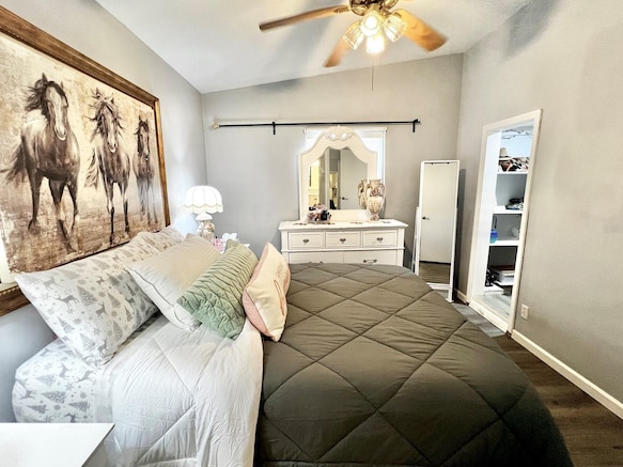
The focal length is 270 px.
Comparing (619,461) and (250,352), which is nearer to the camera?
(250,352)

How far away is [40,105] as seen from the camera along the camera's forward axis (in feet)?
3.60

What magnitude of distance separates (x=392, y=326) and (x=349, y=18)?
2.23 m

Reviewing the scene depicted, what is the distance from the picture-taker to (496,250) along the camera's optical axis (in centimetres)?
364

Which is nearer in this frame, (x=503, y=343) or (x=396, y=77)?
(x=503, y=343)

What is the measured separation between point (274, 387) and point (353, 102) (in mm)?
3054

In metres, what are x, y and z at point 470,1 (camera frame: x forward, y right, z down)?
(2.07, 1.21, -1.77)

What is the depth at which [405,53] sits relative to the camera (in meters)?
2.83

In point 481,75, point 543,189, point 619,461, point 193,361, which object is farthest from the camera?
point 481,75

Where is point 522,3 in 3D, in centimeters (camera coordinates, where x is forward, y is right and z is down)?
(218, 167, -183)

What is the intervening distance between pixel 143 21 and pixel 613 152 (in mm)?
2985

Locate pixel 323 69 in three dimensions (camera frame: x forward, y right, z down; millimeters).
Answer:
(2898, 122, -1777)

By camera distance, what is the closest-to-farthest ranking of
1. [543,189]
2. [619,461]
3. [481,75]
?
[619,461] < [543,189] < [481,75]

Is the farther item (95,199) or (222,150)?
(222,150)

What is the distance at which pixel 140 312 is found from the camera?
1187mm

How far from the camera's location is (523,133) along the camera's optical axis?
3.21 meters

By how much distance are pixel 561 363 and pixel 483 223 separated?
1347 millimetres

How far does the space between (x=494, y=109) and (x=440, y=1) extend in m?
1.12

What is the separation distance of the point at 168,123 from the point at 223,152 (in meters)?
0.87

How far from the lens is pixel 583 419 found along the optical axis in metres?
1.62

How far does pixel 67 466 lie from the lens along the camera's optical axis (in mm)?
627

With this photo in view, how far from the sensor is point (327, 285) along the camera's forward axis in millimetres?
1768

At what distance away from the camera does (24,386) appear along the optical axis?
0.94 meters
